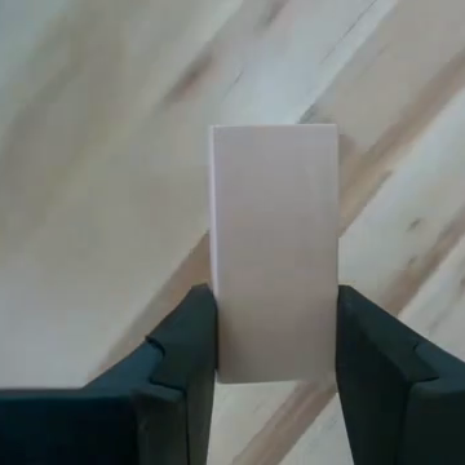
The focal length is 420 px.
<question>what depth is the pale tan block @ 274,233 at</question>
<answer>~9.9 centimeters</answer>
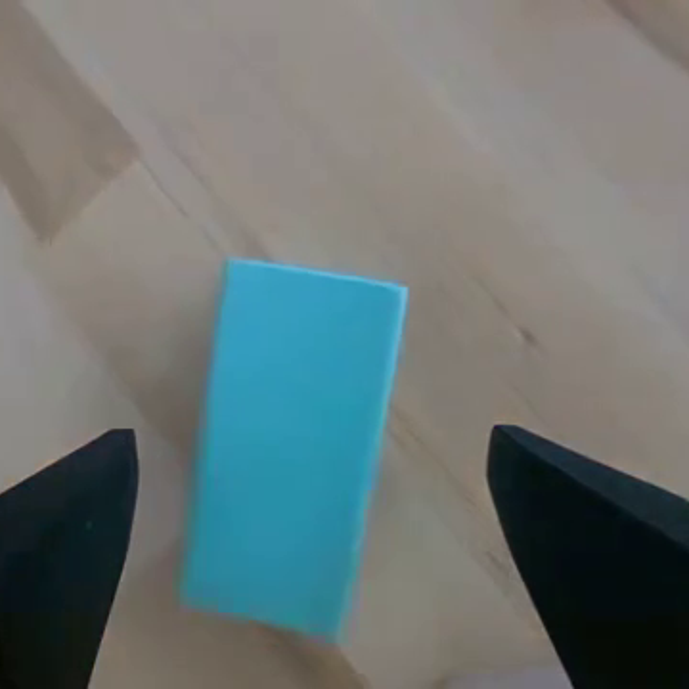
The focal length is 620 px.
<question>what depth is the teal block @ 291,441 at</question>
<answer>~10.0 centimeters</answer>
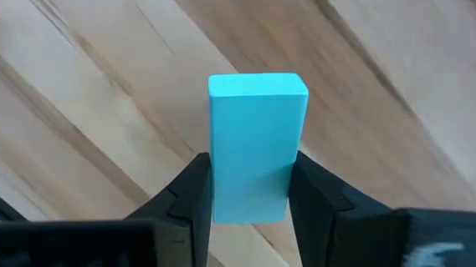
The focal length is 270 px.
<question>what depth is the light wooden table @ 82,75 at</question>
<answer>~13.7 centimeters</answer>
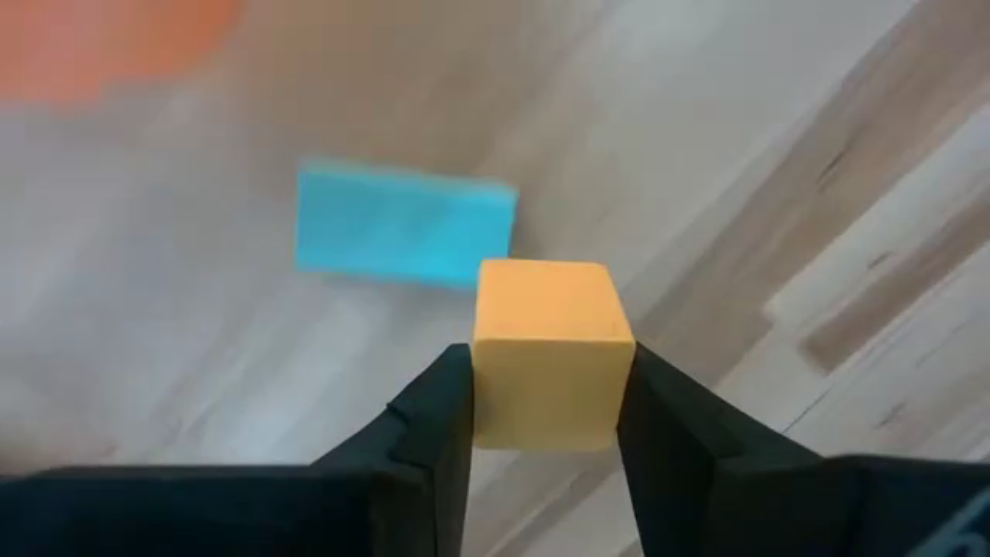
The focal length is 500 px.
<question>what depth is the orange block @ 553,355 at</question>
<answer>~9.0 centimeters</answer>
